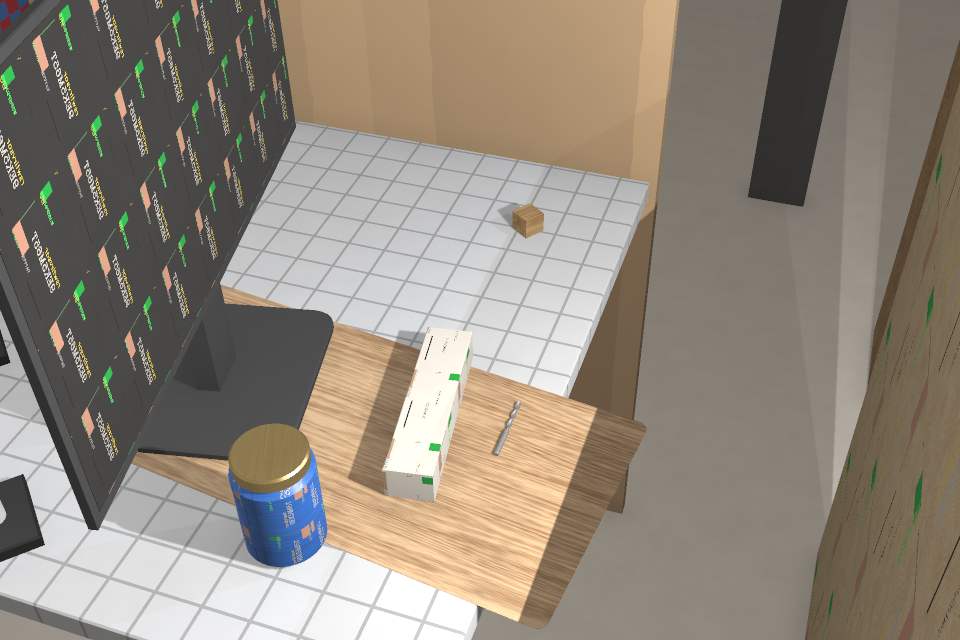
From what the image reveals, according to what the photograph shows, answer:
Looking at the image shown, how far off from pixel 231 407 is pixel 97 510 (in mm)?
273

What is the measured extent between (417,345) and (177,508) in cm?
30.6

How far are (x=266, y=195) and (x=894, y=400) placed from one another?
789mm

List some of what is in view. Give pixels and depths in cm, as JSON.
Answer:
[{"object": "jar", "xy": [277, 495], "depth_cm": 90.2}, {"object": "box", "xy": [428, 415], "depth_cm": 105.1}]

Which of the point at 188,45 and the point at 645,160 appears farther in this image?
the point at 645,160

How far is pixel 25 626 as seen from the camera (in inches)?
66.76

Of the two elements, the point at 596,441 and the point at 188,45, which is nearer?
the point at 188,45

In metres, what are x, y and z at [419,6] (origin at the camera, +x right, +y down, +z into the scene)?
(-0.075, -0.387, 1.355)

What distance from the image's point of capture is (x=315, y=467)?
928mm

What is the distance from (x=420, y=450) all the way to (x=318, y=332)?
0.761 ft

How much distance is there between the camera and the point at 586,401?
5.571 feet

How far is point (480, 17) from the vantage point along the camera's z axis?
133.7 centimetres

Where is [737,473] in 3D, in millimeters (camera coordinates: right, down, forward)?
(446, 266, 1903)

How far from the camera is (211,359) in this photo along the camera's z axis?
1090 millimetres

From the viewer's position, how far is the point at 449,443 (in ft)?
3.51

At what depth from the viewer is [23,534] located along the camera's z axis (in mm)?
980

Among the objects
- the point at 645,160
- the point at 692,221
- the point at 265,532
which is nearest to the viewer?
the point at 265,532

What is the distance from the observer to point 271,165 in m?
1.20
